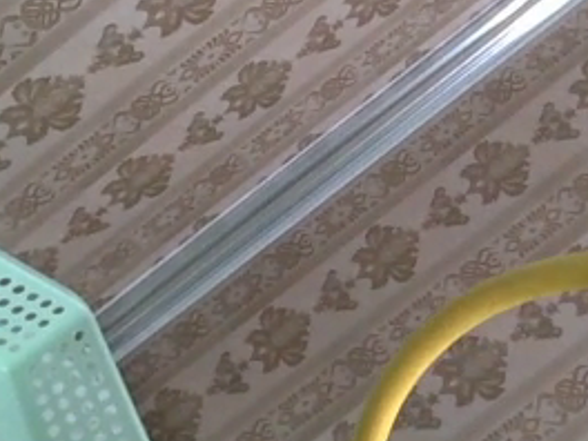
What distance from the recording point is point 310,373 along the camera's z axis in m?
0.837

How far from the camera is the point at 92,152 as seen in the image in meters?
0.729

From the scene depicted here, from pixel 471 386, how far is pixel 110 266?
366mm

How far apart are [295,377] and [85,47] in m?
0.374

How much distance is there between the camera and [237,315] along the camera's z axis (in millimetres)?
889

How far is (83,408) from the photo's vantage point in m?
0.638

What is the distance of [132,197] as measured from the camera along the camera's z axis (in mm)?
800

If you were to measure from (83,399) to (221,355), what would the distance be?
251 millimetres

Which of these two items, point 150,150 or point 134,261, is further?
point 134,261

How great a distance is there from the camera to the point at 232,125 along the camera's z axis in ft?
2.620

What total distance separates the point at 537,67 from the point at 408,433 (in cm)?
38.2

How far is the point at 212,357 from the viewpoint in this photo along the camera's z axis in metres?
0.883

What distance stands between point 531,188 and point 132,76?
15.16 inches

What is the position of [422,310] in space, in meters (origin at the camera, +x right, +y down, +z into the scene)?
(0.122, 0.085, 0.817)

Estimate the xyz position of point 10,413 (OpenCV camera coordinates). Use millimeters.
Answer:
(-208, 141, 645)

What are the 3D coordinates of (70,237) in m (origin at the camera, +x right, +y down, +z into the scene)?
(-0.202, 0.015, 0.796)

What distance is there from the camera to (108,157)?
2.440 ft

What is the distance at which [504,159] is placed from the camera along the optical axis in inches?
33.06

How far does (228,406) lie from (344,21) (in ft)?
1.265
